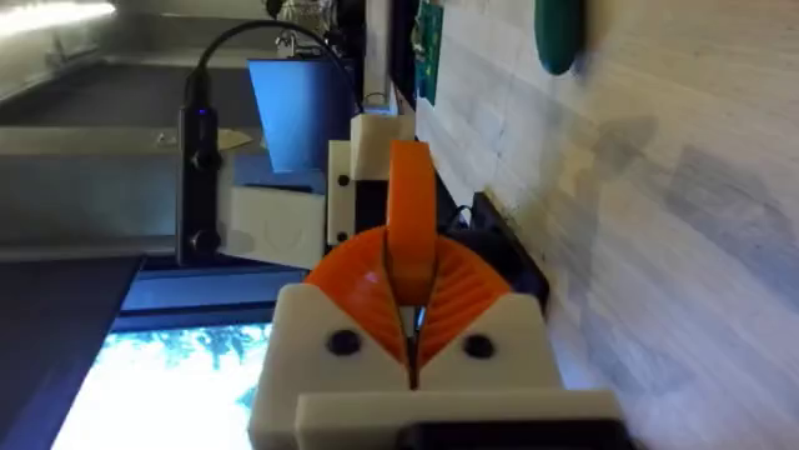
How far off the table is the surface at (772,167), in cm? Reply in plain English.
Relative to the table, the height of the surface at (772,167) is 0.0 cm.
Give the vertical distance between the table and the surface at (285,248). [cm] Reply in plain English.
The surface at (285,248) is 22.9 cm above the table.
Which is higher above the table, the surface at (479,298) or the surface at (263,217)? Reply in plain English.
The one that's higher is the surface at (263,217).
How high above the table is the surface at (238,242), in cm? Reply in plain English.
Relative to the table, the height of the surface at (238,242) is 26.6 cm.
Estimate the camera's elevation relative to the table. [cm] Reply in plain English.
The lens's height over the table is 20.1 cm.
